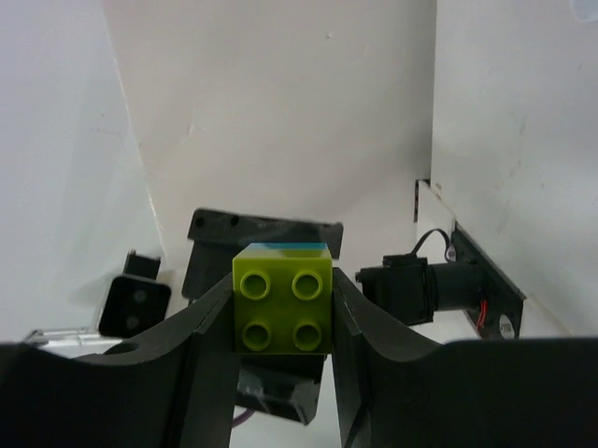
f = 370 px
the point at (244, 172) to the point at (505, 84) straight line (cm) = 47
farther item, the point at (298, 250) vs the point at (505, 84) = point at (505, 84)
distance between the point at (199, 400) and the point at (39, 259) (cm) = 96
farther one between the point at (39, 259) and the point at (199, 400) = point at (39, 259)
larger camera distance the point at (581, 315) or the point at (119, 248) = point at (119, 248)
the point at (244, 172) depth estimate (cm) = 72
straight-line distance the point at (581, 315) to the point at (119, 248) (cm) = 84
